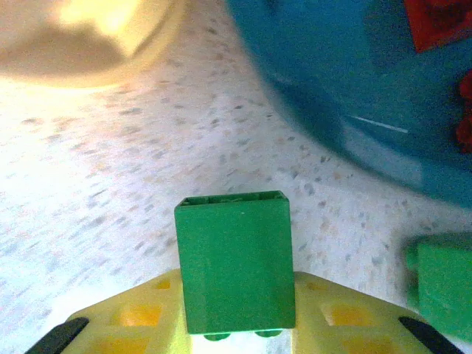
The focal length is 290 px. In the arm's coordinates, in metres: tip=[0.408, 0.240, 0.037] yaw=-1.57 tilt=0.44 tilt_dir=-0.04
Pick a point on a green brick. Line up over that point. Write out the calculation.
Green brick: pixel (234, 262)
Where the gripper would land: (241, 287)
Offset right in the image ≈ -0.002 m
Offset up in the image ≈ 0.012 m
Image right, in the arm's axes = (cos(yaw), sin(yaw)) = (cos(-1.57), sin(-1.57)) = (0.001, -1.000)
Image up, in the arm's axes = (-sin(yaw), cos(yaw)) = (1.000, 0.001)
Move = offset right × image right + offset up × image up = -0.002 × (0.001, -1.000) + 0.012 × (1.000, 0.001) = (0.012, 0.002) m
Goal = tip + move = (0.408, 0.240) + (0.012, 0.002) = (0.420, 0.242) m
Distance to move = √(0.012² + 0.002²) = 0.012 m
Lined up before the move (within 0.02 m)? 0.012 < 0.02, so yes
